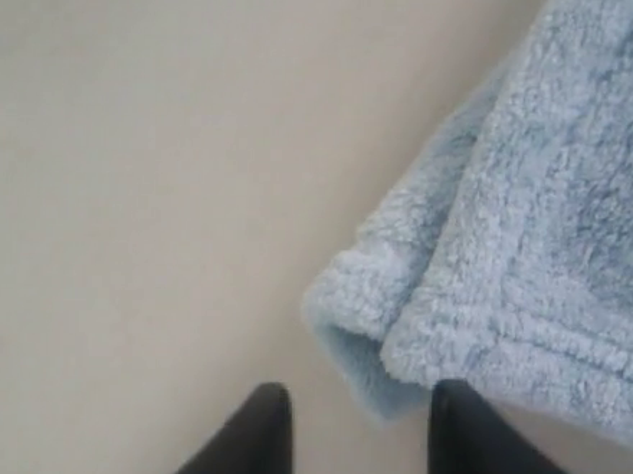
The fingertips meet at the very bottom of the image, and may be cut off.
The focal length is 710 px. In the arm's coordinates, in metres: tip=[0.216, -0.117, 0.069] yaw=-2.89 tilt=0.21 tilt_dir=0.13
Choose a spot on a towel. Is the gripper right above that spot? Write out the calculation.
Towel: pixel (594, 252)
Where the gripper would land: (403, 368)
Offset right in the image ≈ 0.040 m
Offset up in the image ≈ 0.023 m
Image right, in the arm's axes = (cos(yaw), sin(yaw)) = (cos(-2.89), sin(-2.89)) = (-0.969, -0.249)
Image up, in the arm's axes = (-sin(yaw), cos(yaw)) = (0.249, -0.969)
Move = offset right * image right + offset up * image up = 0.040 * (-0.969, -0.249) + 0.023 * (0.249, -0.969) = (-0.033, -0.032) m
Target = tip + move = (0.216, -0.117) + (-0.033, -0.032) = (0.183, -0.149) m
Distance to move = sqrt((-0.033)^2 + (-0.032)^2) = 0.046 m
Lined up (within 0.02 m)? 0.046 >= 0.02, so no
